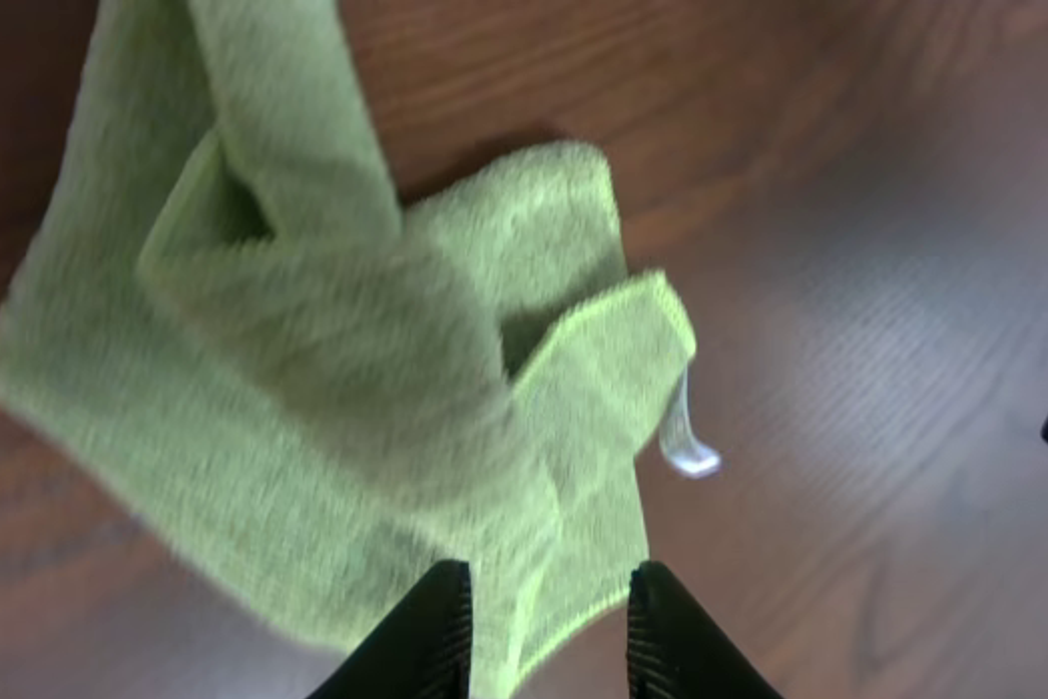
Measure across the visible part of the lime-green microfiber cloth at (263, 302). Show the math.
Physical size ≈ 17.5 cm
Endpoints: (42, 228), (649, 432)
Apparent size = √((649 - 42)² + (432 - 228)²) = 640 px
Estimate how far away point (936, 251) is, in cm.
34.2
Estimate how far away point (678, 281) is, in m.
0.26
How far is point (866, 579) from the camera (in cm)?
30.2
